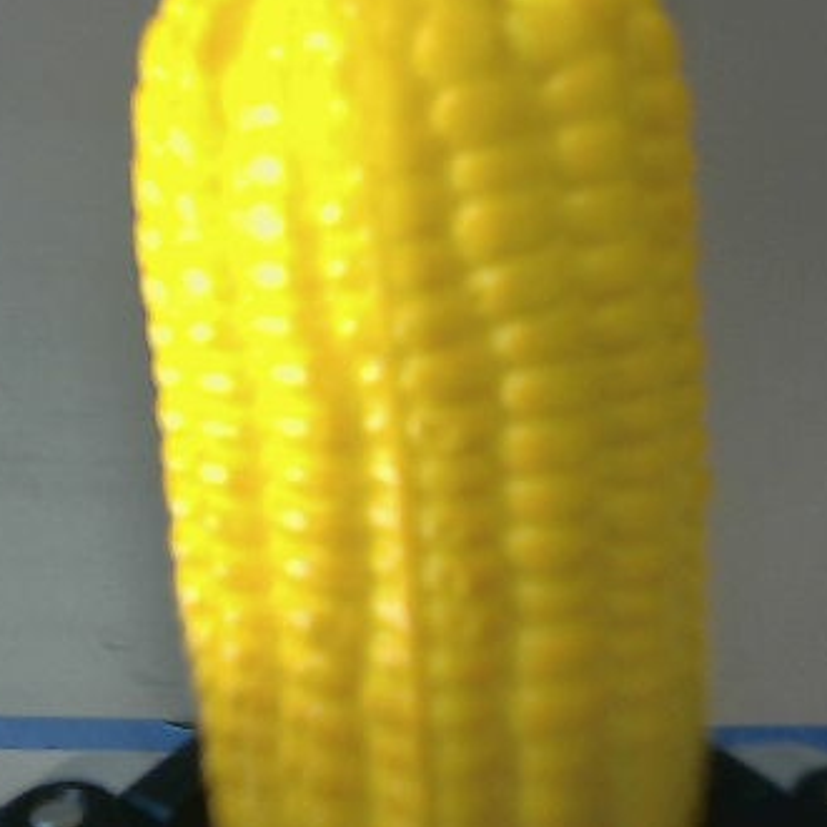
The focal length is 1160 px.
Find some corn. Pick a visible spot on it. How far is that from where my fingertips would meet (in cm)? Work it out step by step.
Where the fingertips would meet: pixel (419, 680), depth ~ 16.0 cm
Corn: pixel (414, 204), depth ~ 9.7 cm
Ahead = object depth - fingertip depth = 9.7 - 16.0 = -6.3 cm
Right of the fingertips ~ -0.5 cm
Down from the fingertips ~ -6.3 cm
Straight-line distance = sqrt(ahead**2 + right**2 + down**2) = sqrt((-6.3)**2 + (-0.5)**2 + (-6.3)**2) = 8.9 cm
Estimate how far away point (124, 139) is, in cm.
27.8
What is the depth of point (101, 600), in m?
0.30
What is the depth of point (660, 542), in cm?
10.3
